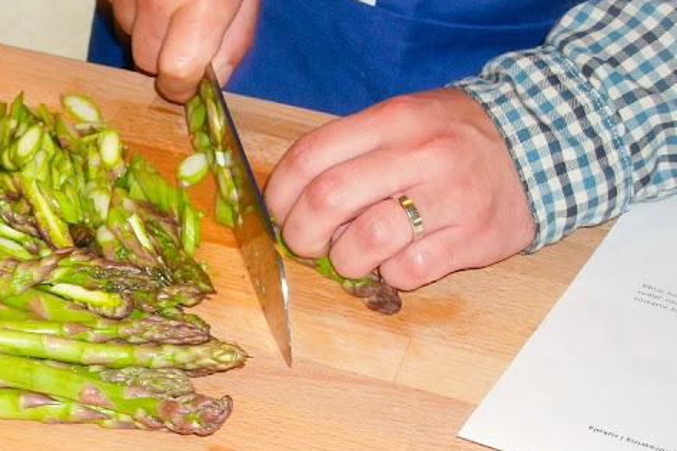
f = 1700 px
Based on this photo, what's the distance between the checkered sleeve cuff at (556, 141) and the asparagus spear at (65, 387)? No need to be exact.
Around 26 centimeters.
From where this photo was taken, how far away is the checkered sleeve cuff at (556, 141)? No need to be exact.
78 centimeters.
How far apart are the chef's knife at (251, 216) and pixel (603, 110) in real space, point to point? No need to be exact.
Roughly 17 centimeters.
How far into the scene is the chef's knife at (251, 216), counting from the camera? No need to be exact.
Close to 77 centimeters.
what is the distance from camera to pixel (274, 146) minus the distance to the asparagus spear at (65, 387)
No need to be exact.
13 centimeters more distance.
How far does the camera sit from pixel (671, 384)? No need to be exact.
74 centimeters.
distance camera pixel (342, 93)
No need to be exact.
About 90 centimeters.
